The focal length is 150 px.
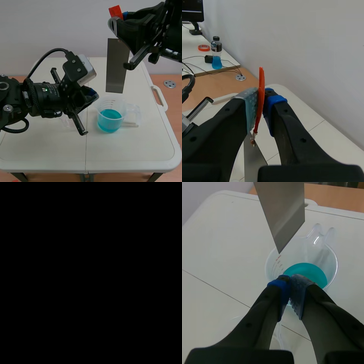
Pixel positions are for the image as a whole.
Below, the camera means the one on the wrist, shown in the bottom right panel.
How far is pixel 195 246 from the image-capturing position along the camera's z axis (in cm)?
40.8

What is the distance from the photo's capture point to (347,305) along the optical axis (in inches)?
9.44

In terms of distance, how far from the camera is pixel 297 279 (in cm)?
11.7

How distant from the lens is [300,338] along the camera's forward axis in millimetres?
238

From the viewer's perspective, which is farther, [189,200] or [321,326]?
[189,200]

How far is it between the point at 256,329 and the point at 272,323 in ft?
0.090

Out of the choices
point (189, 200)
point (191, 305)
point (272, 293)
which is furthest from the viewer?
point (189, 200)

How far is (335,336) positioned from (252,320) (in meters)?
0.041

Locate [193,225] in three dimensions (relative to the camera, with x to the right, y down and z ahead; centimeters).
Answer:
(-23.8, -14.2, 45.0)

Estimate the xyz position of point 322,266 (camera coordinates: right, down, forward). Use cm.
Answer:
(8.2, -1.1, 24.6)

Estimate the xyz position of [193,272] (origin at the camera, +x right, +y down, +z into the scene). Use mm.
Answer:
(-196, -1, 369)

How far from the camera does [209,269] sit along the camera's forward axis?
35.9cm

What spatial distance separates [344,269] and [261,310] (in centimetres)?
23.5

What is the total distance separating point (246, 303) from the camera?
29.3 centimetres

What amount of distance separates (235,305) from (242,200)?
0.313 meters

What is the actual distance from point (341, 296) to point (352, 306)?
2.3 cm

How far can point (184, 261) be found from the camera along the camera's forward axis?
39.3cm

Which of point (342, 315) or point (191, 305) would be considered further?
point (191, 305)

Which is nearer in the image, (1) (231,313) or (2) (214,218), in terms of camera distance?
(1) (231,313)

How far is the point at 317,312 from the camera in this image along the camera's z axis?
87 mm

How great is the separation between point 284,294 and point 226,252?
0.290 m

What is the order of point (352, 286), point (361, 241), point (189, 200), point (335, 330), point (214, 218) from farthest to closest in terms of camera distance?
point (189, 200) → point (214, 218) → point (361, 241) → point (352, 286) → point (335, 330)

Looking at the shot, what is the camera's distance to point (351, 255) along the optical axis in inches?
10.90
